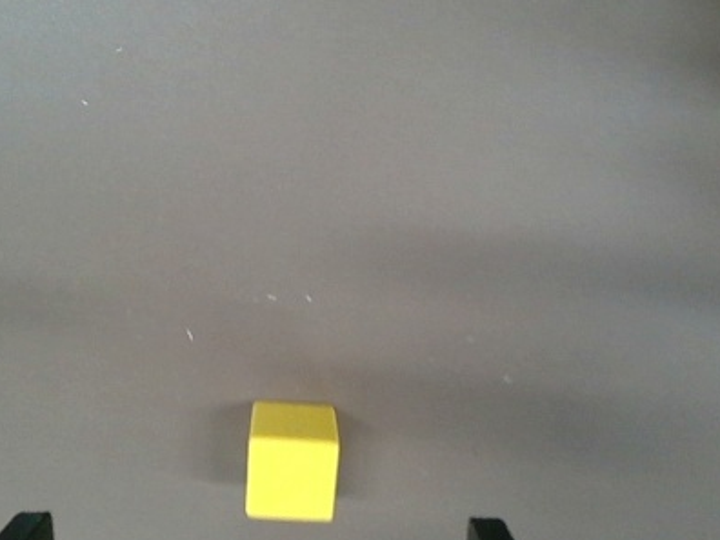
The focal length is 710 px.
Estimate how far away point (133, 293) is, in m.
0.414
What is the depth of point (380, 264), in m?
0.411
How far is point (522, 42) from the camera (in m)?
0.380
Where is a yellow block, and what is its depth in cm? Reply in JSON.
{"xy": [295, 448], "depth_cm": 38.5}
